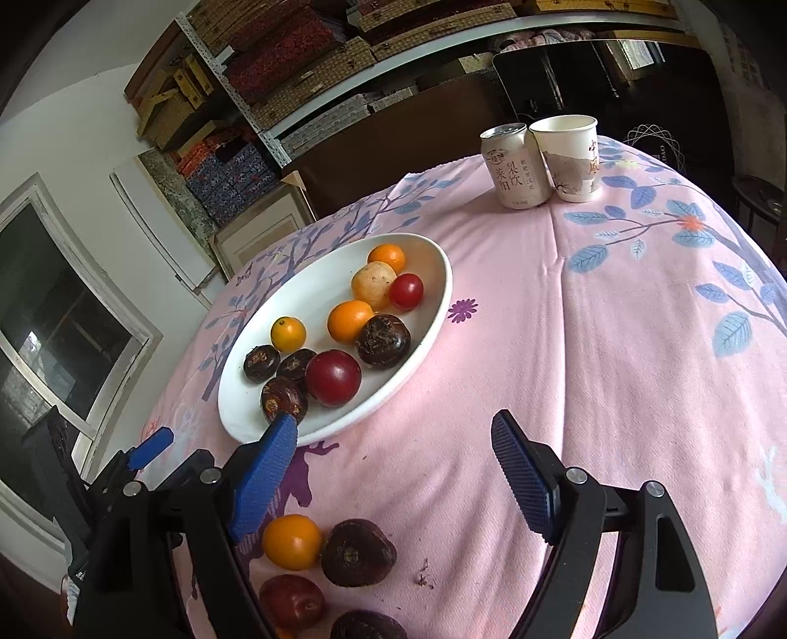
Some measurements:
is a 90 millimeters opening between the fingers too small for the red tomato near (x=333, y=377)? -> No.
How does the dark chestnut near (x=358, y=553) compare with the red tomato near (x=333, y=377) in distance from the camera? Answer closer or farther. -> Closer.
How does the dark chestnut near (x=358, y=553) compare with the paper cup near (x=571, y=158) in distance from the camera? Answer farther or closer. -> Closer.
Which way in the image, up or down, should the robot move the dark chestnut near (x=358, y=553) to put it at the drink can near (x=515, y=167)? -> Up.
